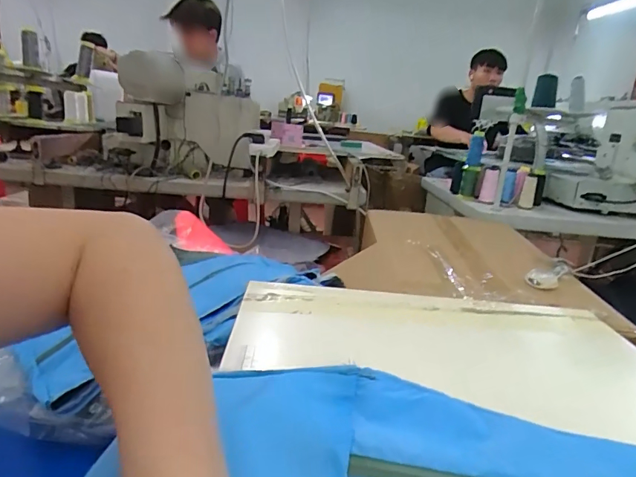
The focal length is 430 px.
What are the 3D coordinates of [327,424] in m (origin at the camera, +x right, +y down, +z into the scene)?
(0.007, 0.135, 0.315)

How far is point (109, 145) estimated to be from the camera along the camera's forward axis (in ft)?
4.254

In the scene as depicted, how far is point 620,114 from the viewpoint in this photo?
137.6 cm

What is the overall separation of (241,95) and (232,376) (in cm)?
115.6

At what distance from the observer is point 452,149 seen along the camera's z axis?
2.132 meters

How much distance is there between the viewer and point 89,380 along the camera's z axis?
59.0 centimetres

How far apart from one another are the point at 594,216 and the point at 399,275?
79.9 centimetres

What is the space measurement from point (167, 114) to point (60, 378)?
861 mm

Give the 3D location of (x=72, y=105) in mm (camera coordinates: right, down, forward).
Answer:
(-821, -444, 1487)

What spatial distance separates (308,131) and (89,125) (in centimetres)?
72.7

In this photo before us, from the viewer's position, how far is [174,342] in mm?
262

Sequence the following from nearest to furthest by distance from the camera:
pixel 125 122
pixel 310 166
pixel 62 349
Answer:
pixel 62 349
pixel 125 122
pixel 310 166

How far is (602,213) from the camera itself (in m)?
1.320

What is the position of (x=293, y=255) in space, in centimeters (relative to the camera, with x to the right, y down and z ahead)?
(-6.6, 4.7, 116.8)

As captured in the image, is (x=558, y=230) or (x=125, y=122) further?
(x=558, y=230)

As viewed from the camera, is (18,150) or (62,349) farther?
(18,150)

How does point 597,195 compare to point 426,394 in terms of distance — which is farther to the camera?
point 597,195

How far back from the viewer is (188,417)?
0.741 feet

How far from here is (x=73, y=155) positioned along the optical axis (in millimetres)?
1292

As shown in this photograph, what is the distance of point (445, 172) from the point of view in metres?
2.251

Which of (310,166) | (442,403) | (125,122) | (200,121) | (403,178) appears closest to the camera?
(442,403)

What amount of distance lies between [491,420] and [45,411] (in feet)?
1.867

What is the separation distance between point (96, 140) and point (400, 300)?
3.713 ft
